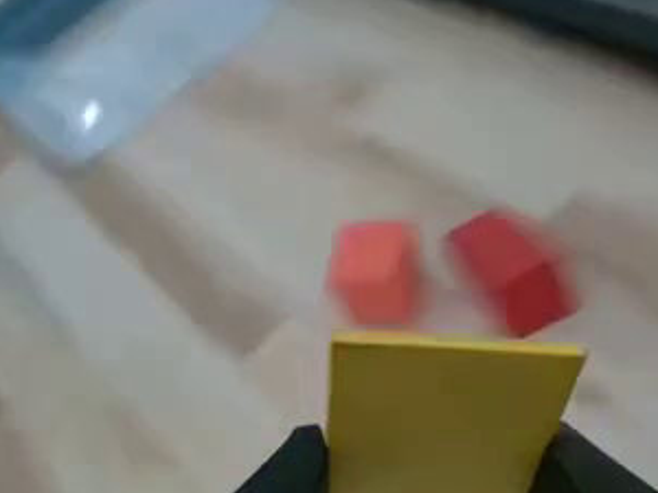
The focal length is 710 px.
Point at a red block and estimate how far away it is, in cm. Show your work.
Pixel: (509, 264)
Edges: (484, 294), (547, 244)
Span in the image = √((547 − 484)² + (294 − 244)²) = 80 px
Physical span ≈ 3.1 cm
Distance = focal length × physical span ÷ span in the image = 710 × 3.1 ÷ 80 = 27.5 cm
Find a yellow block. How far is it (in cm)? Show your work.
Pixel: (446, 408)
Edges: (328, 421), (553, 434)
Span in the image = √((553 − 328)² + (434 − 421)²) = 225 px
Physical span ≈ 2.9 cm
Distance = focal length × physical span ÷ span in the image = 710 × 2.9 ÷ 225 = 9.2 cm
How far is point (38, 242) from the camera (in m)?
0.41
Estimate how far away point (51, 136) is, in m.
0.43
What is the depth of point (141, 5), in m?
0.41
